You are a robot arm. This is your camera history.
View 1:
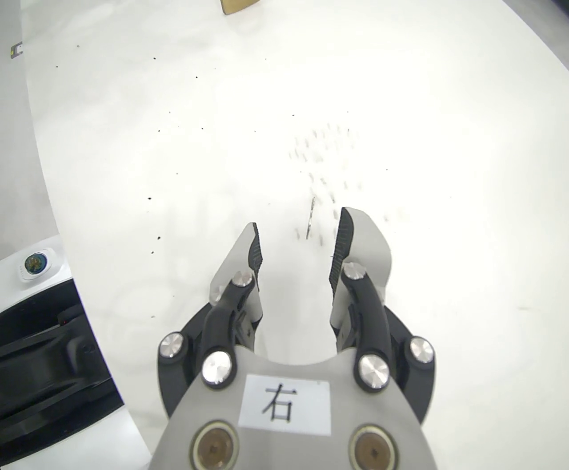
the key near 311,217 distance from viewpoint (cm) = 16.8
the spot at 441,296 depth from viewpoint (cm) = 15.8
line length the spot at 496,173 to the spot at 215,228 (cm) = 24.8
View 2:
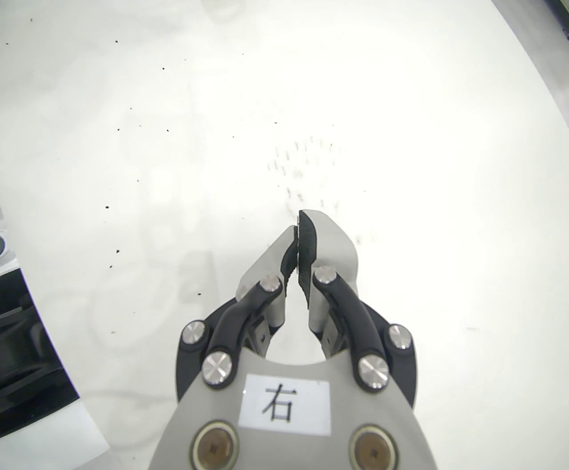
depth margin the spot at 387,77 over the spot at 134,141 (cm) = 3.5
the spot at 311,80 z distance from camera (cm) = 18.5
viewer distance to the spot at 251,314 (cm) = 7.2
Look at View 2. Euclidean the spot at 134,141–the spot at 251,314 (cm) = 17.4
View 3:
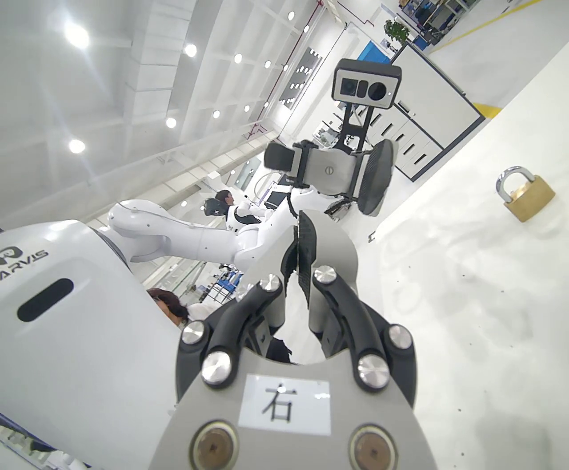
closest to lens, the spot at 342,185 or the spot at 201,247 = spot at 342,185
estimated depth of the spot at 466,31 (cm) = 362.7
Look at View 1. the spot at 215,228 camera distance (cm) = 16.7
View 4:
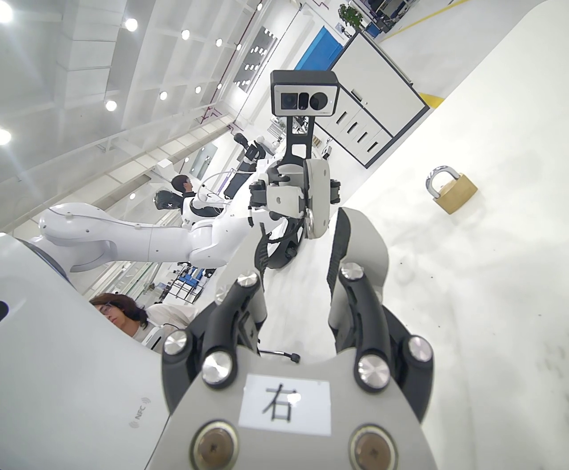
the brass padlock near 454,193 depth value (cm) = 26.1
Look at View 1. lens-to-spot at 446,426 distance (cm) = 13.9
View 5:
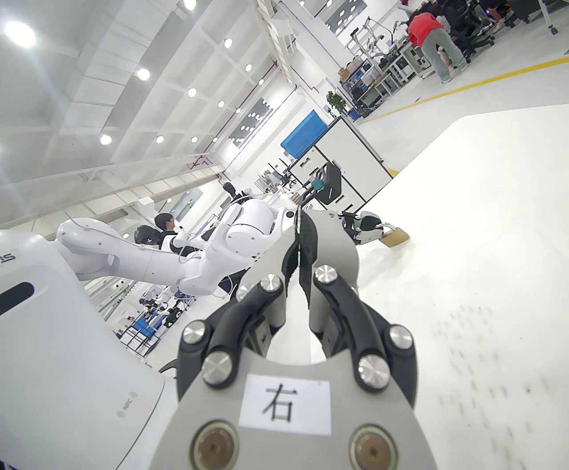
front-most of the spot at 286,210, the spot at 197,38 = spot at 286,210
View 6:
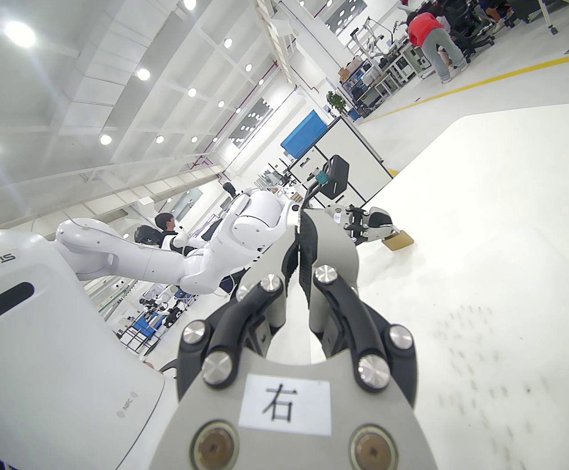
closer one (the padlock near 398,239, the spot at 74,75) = padlock near 398,239
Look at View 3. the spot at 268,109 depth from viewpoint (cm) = 613.9
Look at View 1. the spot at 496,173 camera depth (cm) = 18.2
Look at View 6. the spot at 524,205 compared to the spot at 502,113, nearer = spot at 524,205
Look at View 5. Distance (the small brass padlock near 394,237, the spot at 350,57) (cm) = 634.6
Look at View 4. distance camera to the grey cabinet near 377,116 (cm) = 199.6
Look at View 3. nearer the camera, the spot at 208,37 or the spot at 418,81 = spot at 418,81
